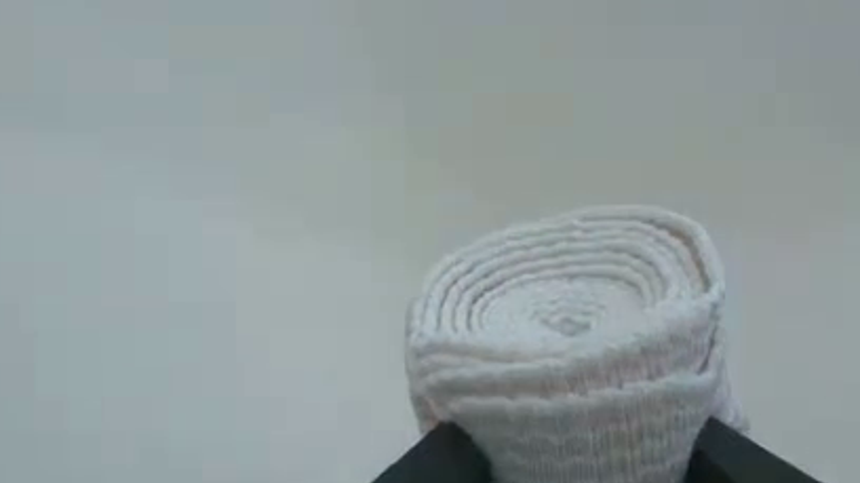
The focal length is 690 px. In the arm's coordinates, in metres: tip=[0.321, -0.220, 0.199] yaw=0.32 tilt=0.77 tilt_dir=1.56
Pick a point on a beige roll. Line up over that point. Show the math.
Beige roll: at (568, 357)
Spot straight below the gripper: (574, 426)
Gap right in the picture ~ -0.011 m
Gap up in the picture ~ 0.004 m
Picture right, in the arm's axes = (cos(yaw), sin(yaw)) = (cos(0.32), sin(0.32)) = (0.949, 0.315)
Picture up, in the arm's axes = (-sin(yaw), cos(yaw)) = (-0.315, 0.949)
Move = gap right * picture right + gap up * picture up = -0.011 * (0.949, 0.315) + 0.004 * (-0.315, 0.949) = (-0.012, 0.000) m
New position = tip + move = (0.321, -0.220) + (-0.012, 0.000) = (0.309, -0.220) m
Length of the move = sqrt((-0.012)**2 + 0.000**2) = 0.012 m
Lined up before moving (within 0.02 m)? 0.012 < 0.02, so yes
